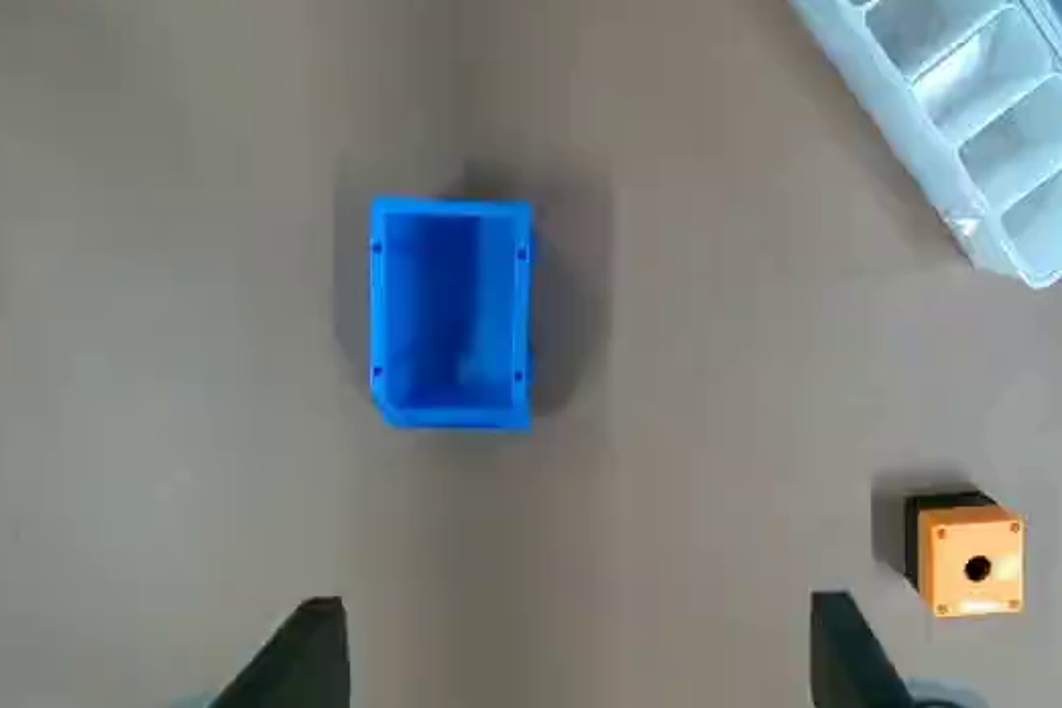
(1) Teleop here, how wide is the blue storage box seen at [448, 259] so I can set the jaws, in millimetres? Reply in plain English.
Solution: The real width of the blue storage box seen at [448, 259] is roughly 111 mm.
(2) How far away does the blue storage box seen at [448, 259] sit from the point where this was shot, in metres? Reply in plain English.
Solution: From where the picture was taken, the blue storage box seen at [448, 259] is about 0.632 m away.
